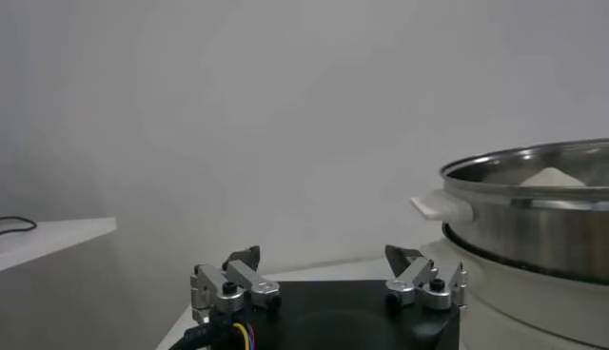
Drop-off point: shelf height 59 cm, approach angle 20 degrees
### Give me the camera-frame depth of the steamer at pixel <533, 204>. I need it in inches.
9.8 in

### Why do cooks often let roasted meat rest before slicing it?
Resting helps the meat keep more of its juices when it is cut.

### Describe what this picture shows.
A robot gripper with two metal jaws is at the bottom, with a shiny metal pot with a light-coloured handle on the right and a plain pale wall behind.

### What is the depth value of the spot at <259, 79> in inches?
26.1 in

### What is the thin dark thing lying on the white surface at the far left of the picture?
It looks like a piece of black cable or cord.

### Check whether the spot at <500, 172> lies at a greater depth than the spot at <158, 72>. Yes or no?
No

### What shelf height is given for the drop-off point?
The shelf height given is 59 cm.

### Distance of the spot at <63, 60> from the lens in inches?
26.5 in

